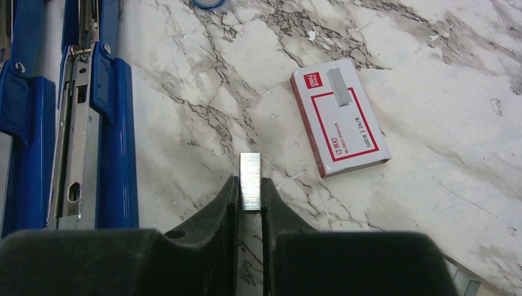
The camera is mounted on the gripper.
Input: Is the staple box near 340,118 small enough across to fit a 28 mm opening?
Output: no
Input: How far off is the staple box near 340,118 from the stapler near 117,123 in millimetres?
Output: 131
